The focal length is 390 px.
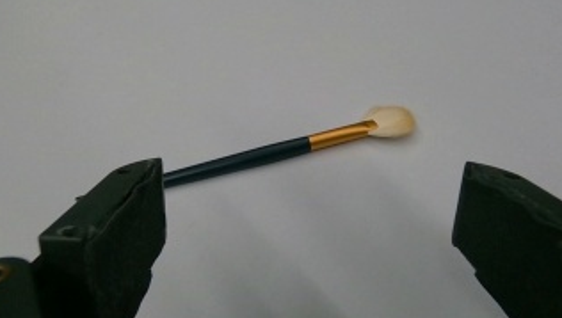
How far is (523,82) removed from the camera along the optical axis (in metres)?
0.22

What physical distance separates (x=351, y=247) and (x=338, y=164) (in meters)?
0.04

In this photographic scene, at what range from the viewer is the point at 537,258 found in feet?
0.23

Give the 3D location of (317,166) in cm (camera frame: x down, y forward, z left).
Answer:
(0.3, 18.2, -1.7)

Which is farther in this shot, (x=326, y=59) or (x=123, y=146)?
(x=326, y=59)

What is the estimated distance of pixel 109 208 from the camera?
70 mm

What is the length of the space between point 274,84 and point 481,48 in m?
0.13

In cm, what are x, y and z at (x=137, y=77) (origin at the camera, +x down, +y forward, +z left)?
(-4.9, 22.6, 8.5)

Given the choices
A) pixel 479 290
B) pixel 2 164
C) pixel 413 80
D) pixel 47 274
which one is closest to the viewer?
pixel 47 274

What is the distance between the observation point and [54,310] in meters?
0.06

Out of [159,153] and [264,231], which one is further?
[159,153]

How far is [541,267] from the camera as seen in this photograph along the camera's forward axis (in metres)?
0.07

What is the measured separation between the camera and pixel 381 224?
0.533 ft

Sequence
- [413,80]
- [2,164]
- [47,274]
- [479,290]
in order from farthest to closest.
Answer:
[413,80] > [2,164] > [479,290] > [47,274]

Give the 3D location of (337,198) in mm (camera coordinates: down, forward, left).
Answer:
(17, 171, -24)

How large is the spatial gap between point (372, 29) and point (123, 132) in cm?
16.8

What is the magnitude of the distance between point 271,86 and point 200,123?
0.152 feet

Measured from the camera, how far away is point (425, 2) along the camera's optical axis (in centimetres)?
27.4

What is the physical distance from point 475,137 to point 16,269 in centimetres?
19.3

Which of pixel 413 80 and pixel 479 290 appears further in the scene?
pixel 413 80

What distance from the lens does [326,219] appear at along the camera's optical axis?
6.47 inches

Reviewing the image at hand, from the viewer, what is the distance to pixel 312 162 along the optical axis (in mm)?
184
